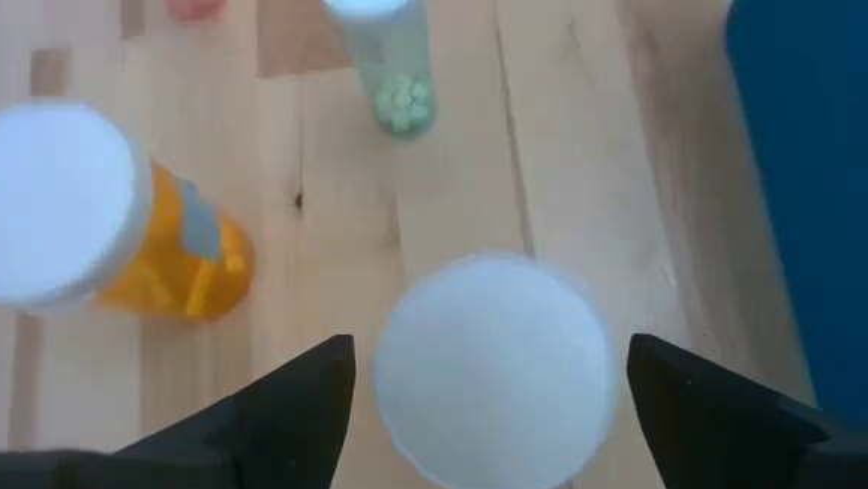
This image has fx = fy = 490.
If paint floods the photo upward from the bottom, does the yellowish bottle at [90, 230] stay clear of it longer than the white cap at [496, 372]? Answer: Yes.
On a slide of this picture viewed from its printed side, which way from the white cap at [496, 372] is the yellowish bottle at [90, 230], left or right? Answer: Left.
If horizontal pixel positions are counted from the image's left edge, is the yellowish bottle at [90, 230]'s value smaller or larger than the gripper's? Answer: Smaller.
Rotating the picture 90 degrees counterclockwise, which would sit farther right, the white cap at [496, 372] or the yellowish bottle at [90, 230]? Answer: The white cap.
